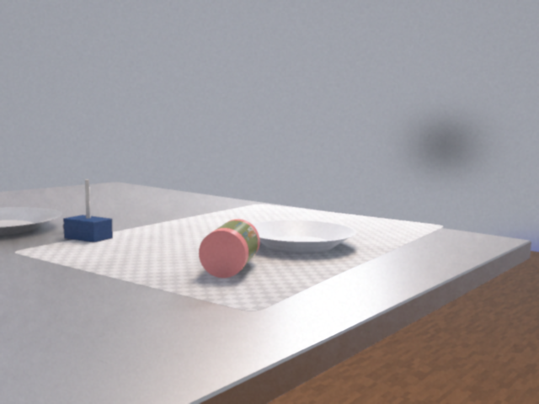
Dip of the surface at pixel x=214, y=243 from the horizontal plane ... 90°
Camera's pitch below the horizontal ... 8°
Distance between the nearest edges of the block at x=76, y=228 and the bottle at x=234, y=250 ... 21 centimeters
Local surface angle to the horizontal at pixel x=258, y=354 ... 0°
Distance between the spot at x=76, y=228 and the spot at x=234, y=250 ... 31 centimeters
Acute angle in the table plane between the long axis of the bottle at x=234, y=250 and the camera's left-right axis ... 79°
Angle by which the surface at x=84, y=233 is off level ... 90°
